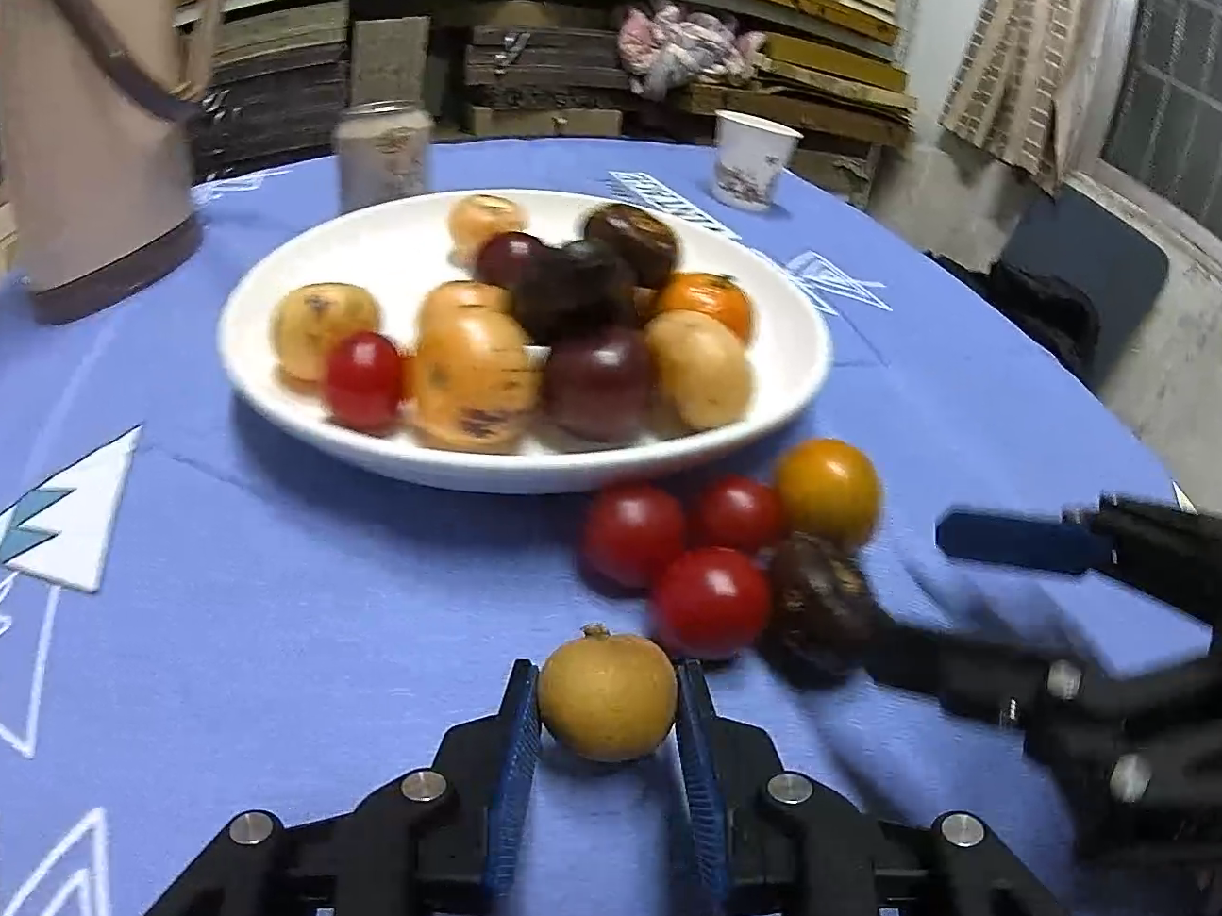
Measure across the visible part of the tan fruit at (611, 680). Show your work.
True size ≈ 2.6 cm
Opposite edges: (587, 759), (626, 634)
Size in pixels = sqrt((626 - 587)^2 + (759 - 634)^2) = 131 px
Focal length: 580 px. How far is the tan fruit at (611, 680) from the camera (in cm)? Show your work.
Distance from the camera = focal length * true size / size in pixels = 580 * 2.6 / 131 = 11.5 cm
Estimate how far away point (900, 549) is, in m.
0.19
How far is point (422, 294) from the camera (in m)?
0.26
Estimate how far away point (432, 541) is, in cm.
17.1
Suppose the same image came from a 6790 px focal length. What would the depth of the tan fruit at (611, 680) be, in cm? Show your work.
Distance from the camera = focal length * true size / size in pixels = 6790 * 2.6 / 131 = 134.8 cm
